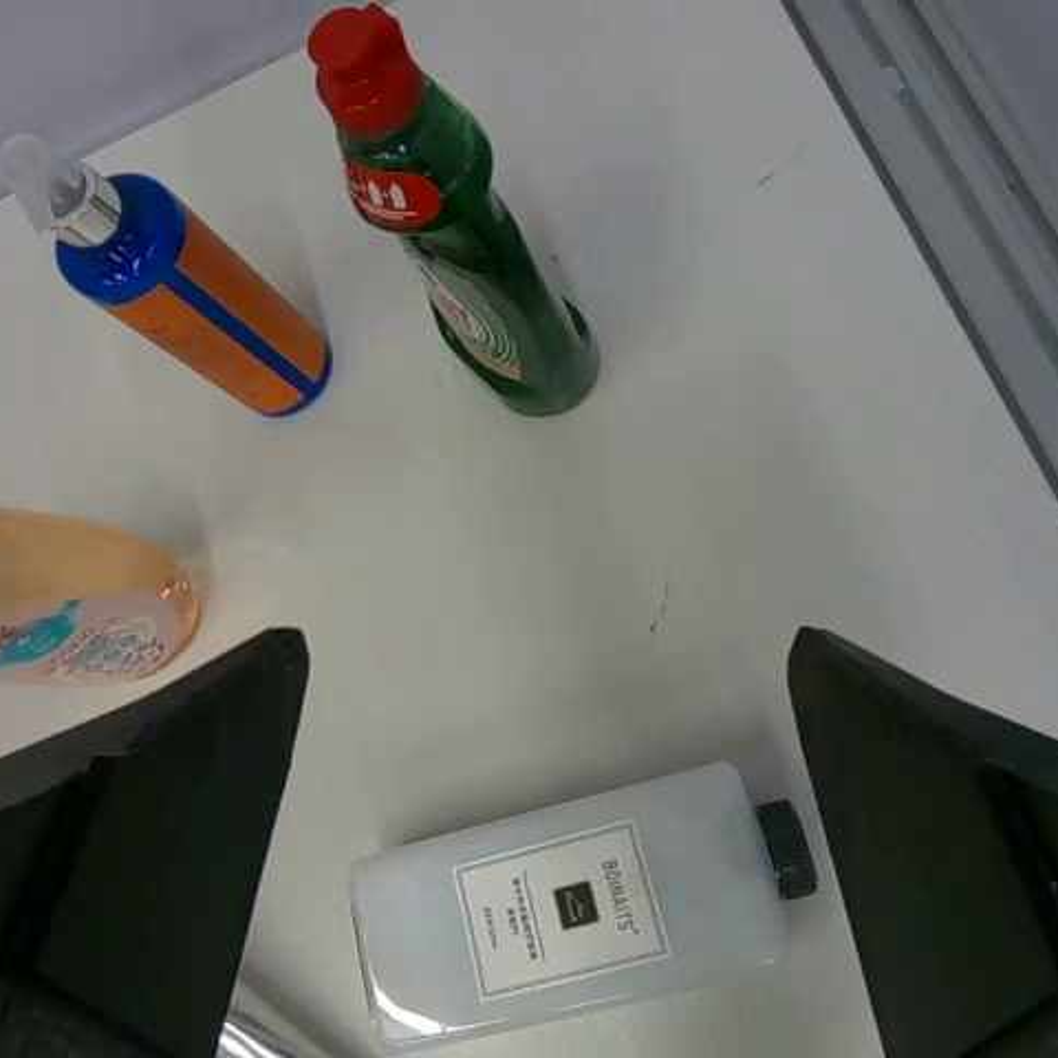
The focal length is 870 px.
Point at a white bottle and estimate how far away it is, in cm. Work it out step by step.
Location: (629, 893)
Edge pixels: (364, 966), (800, 849)
Span in pixels = √((800 − 364)² + (966 − 849)²) = 451 px
True span ≈ 17.4 cm
Distance from the camera = focal length × true span ÷ span in pixels = 870 × 17.4 ÷ 451 = 33.6 cm
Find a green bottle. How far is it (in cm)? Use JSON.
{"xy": [415, 148], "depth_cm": 26.5}
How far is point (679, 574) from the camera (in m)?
0.390
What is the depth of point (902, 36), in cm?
44.4
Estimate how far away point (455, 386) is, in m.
0.441
